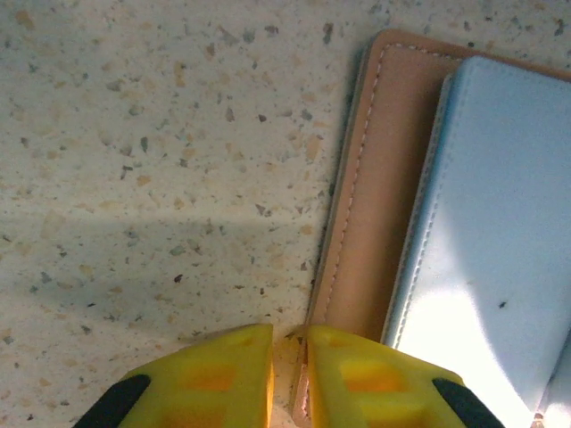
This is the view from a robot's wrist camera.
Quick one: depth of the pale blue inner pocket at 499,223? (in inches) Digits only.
3.1

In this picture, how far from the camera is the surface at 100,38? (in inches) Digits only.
2.6

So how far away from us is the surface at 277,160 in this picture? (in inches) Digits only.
3.1

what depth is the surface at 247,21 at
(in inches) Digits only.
2.8

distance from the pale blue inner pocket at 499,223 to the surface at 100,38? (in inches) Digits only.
3.7

